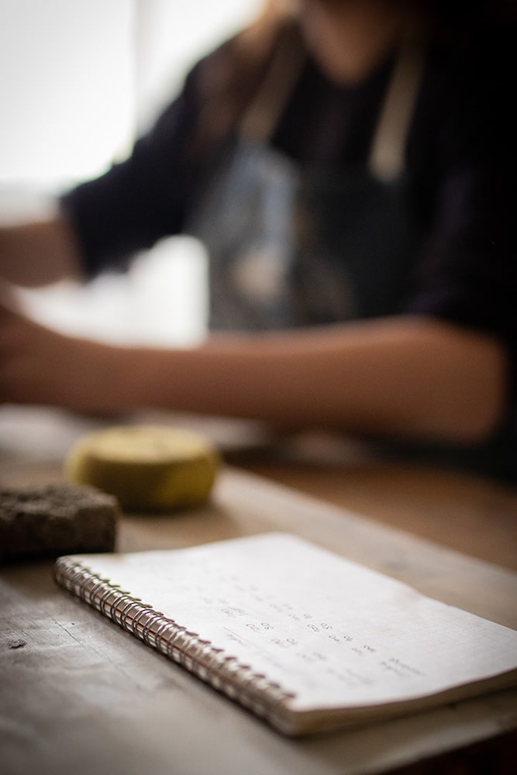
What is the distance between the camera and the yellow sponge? Somewhere near 637 millimetres.
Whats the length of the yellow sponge close to 89 millimetres
